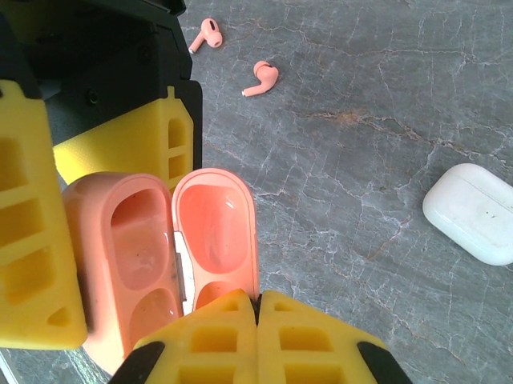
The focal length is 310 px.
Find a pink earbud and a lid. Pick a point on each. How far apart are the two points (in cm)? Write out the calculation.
Pink earbud: pixel (264, 71), depth ~ 23.9 cm
Lid: pixel (214, 223), depth ~ 8.7 cm
Difference in the image plane ~ 10.1 cm
Depth difference = 23.9 - 8.7 = 15.2 cm
Straight-line distance = sqrt(difference in the image plane**2 + depth difference**2) = sqrt(10.1**2 + 15.2**2) = 18.2 cm
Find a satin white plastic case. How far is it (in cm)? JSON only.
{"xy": [469, 203], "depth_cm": 18.3}
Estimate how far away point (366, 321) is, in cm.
20.7
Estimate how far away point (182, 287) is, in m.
0.088
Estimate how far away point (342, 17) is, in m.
0.241
